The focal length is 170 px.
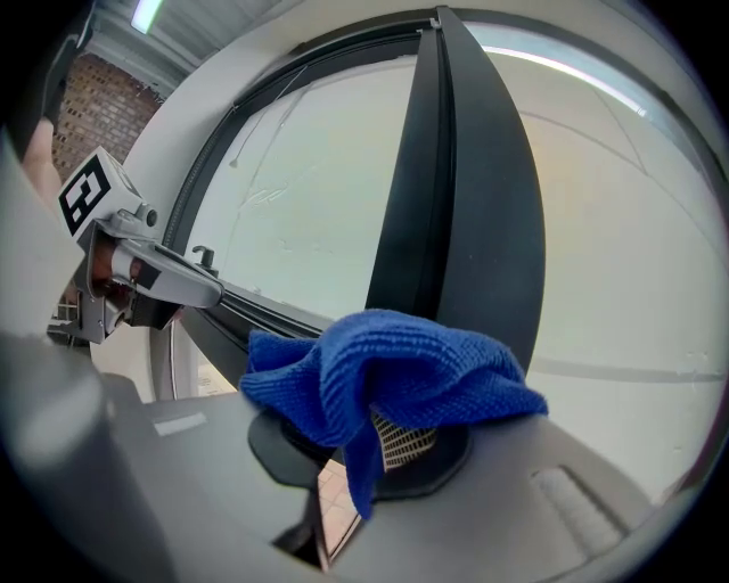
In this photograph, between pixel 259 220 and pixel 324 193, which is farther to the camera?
pixel 259 220

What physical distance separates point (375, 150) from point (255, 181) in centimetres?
30.7

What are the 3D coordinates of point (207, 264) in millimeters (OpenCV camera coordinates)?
(-342, -51, 299)

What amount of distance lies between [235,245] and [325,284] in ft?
0.90

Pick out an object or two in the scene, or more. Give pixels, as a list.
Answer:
- blue cloth (387, 366)

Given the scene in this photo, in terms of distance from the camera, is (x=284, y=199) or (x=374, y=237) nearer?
(x=374, y=237)

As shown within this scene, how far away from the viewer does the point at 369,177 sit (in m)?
0.23

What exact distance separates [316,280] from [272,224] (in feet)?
0.52

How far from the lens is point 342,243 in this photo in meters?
0.23

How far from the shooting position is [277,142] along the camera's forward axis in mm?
344

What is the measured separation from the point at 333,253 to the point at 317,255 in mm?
27

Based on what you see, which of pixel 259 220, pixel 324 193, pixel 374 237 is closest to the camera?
pixel 374 237

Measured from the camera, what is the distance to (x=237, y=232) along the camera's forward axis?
0.33 m

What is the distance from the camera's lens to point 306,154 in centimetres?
29.0

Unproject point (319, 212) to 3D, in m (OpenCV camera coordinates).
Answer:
(-0.070, -0.119, 0.253)

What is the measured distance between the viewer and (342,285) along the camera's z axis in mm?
223

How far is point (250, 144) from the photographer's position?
0.41 m

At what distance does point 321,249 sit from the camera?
0.24 m
